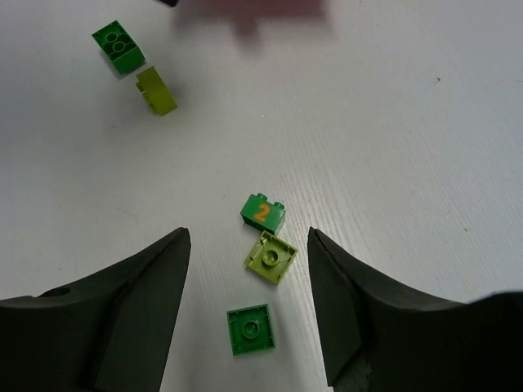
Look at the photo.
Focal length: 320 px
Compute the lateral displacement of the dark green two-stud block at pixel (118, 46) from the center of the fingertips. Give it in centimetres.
14.6 centimetres to the left
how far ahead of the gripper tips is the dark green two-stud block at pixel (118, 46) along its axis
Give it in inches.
10.0 inches
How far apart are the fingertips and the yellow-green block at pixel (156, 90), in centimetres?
21.2 centimetres
